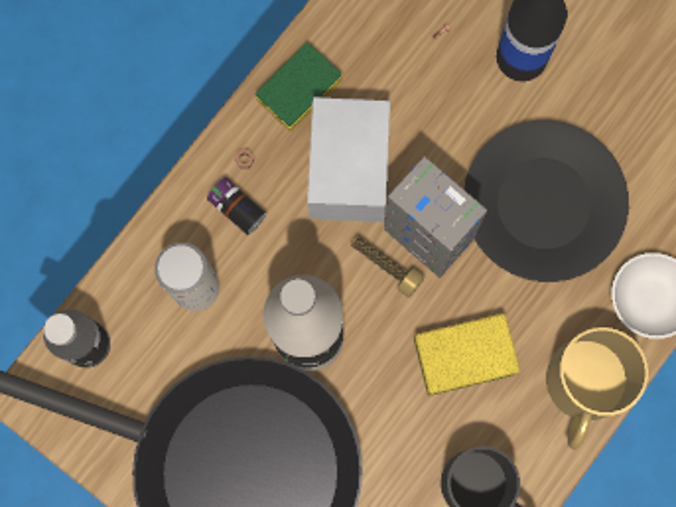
If I'm looking through this camera, how far away is the spot at pixel 635,365?
1.36 metres
Tell me whether the bottle at 304,322 is closer to the camera than the pan at 233,468. True or false?
true
How far is the bottle at 304,322 from the spot at pixel 635,365?
0.39 metres
How far away does the spot at pixel 180,496 sit from the point where this was shot?
1.40 metres
Estimate how far from the lens the spot at pixel 671,146 is.
1.47 metres
Could you check if the spot at pixel 631,62 is closer to the camera than 3.4 metres? True or false?
true
i need the depth for the spot at pixel 231,476
1.40 metres
